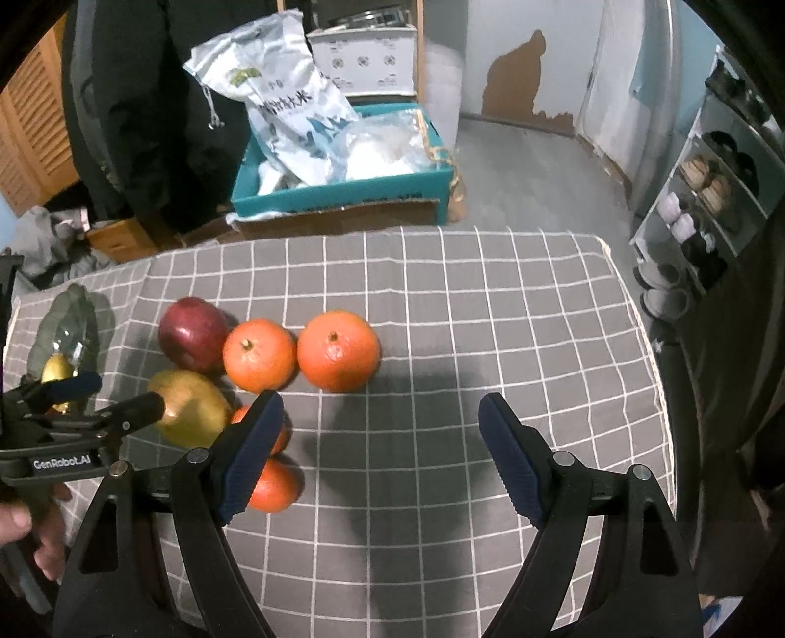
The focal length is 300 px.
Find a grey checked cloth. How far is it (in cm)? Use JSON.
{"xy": [405, 535], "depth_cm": 18.8}
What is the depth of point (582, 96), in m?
1.005
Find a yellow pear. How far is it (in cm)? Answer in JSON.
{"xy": [197, 412], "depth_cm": 18.9}
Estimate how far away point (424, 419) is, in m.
0.240
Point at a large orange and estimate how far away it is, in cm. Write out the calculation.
Position in the image: (339, 351)
Opposite edges: (297, 351), (379, 351)
Apparent span = 379 − 297 = 82 px
True span ≈ 6.5 cm
Distance = focal length × true span ÷ apparent span = 300 × 6.5 ÷ 82 = 23.8 cm
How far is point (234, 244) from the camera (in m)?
0.307
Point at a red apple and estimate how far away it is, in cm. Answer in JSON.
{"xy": [192, 331], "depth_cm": 21.6}
